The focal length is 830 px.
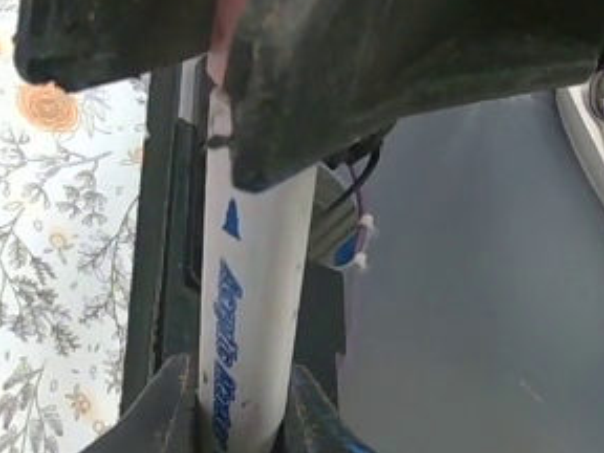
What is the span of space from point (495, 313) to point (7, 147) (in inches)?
15.02

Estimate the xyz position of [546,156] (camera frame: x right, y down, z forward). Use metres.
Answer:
(0.237, -0.067, 0.823)

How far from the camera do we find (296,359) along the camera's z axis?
0.50 metres

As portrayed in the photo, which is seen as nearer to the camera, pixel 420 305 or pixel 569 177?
pixel 420 305

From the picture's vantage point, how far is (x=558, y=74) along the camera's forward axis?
11.4 cm

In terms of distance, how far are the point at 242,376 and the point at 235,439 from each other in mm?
12

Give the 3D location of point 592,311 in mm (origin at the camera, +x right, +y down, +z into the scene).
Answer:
(250, 74, 723)

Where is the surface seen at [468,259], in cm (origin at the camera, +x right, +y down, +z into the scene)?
(13.1, 2.7, 66.0)

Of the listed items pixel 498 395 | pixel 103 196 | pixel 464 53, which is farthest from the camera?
pixel 498 395

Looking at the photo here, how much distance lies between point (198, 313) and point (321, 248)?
4.84 inches

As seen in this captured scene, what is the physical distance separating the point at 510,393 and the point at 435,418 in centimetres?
8.5

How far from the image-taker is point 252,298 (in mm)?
99

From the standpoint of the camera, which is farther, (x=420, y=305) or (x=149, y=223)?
(x=420, y=305)

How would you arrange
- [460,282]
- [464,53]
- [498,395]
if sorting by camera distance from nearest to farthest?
[464,53], [498,395], [460,282]

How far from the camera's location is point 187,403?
0.11 meters

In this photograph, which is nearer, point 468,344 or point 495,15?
point 495,15

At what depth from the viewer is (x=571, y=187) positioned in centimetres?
81.6

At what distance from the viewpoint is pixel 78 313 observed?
0.43m

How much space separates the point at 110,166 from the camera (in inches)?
19.68

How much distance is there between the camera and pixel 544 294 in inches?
27.35

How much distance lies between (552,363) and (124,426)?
595mm

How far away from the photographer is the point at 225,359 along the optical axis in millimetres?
106

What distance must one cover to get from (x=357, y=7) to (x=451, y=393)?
0.53m
